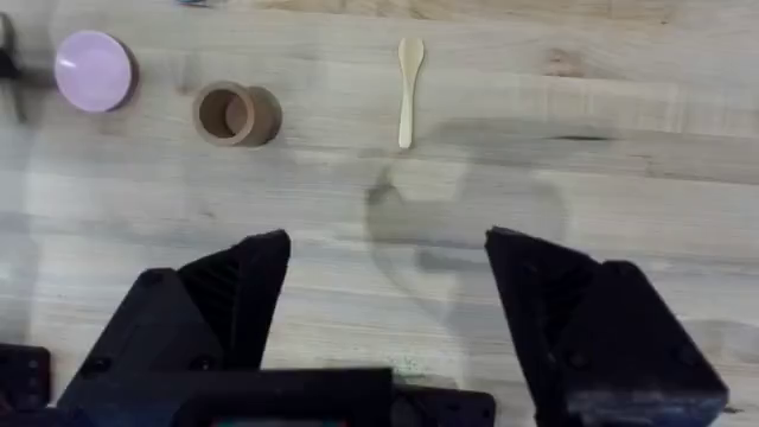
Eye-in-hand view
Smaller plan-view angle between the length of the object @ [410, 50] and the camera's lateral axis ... 90°
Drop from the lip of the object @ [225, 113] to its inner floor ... 57mm
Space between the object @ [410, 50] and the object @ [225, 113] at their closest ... 118mm
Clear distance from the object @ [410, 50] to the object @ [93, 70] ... 269mm
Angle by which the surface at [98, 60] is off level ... 7°
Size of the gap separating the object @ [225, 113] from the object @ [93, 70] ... 94mm
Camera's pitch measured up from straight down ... 9°
